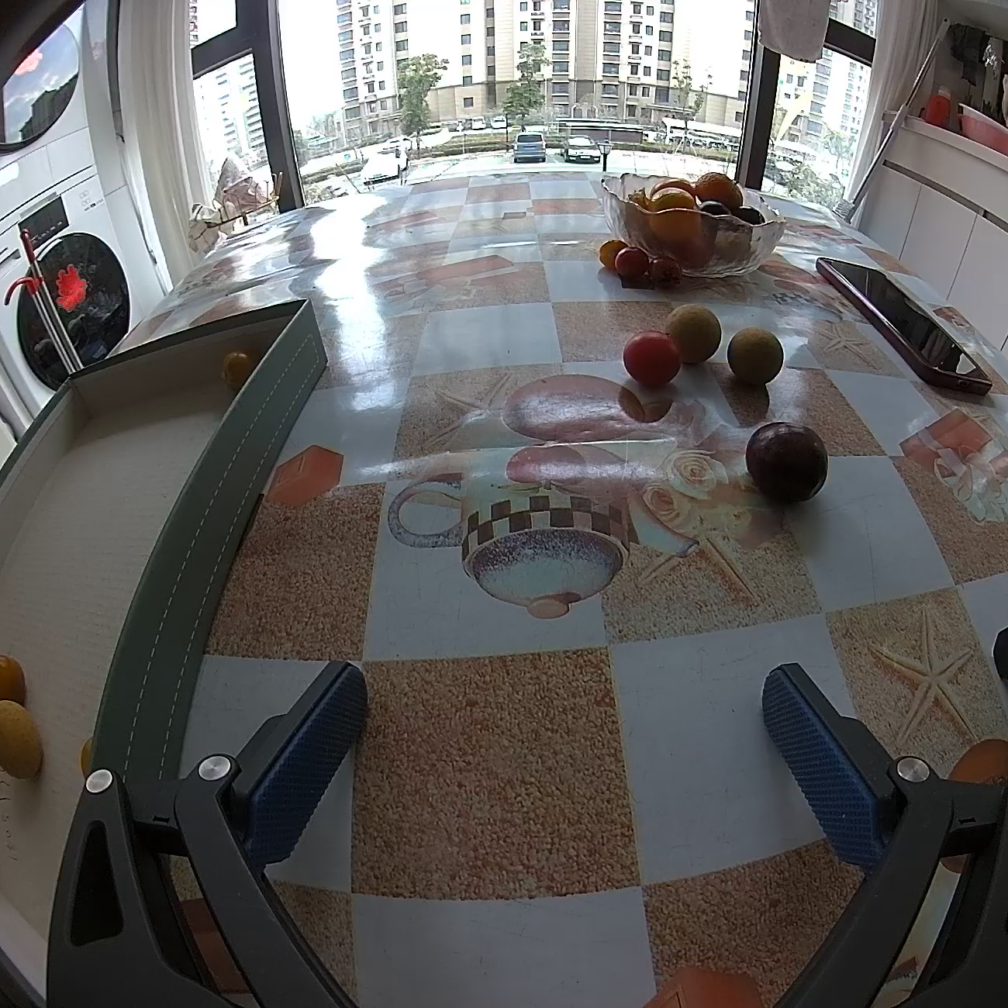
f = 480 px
**Question:** If the wrist turned the camera toward the dark purple plum, would it be turning left or right?
**Answer:** Right.

**Question:** To shift the view from the smartphone toward the small red fruit @ x=651, y=357, should the camera pan right or left?
**Answer:** Left.

**Question:** If a push sent the smartphone sliding away from the small red fruit @ x=651, y=357, which direction would it head from the camera's viewpoint, right or left?
**Answer:** Right.

